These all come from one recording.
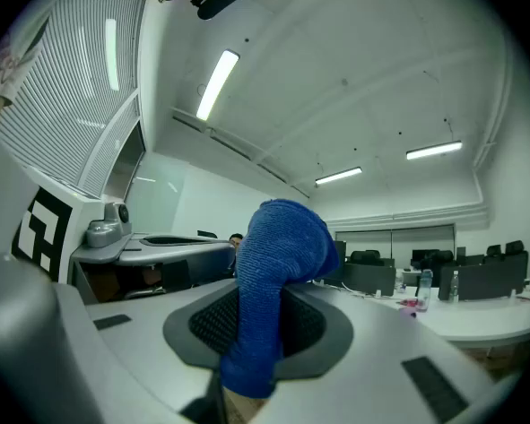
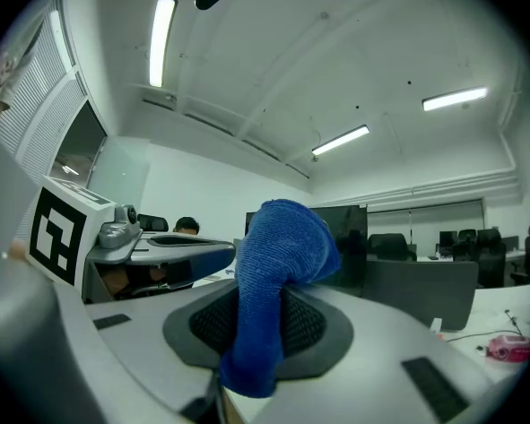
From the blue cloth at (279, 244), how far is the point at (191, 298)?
0.07 m
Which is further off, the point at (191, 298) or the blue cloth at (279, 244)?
The blue cloth at (279, 244)
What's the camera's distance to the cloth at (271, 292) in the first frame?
0.09 m
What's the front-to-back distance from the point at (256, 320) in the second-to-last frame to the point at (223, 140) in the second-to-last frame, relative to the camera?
3.24 m
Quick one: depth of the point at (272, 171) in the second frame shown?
3.64 m
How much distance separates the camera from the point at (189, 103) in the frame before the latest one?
2.21 m
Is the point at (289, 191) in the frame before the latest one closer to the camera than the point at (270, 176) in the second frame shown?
No
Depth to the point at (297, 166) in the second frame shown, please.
4.20 m
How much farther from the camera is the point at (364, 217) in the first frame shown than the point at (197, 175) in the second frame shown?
0.87 m
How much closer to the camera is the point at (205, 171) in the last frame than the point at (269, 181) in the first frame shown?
1.61 m
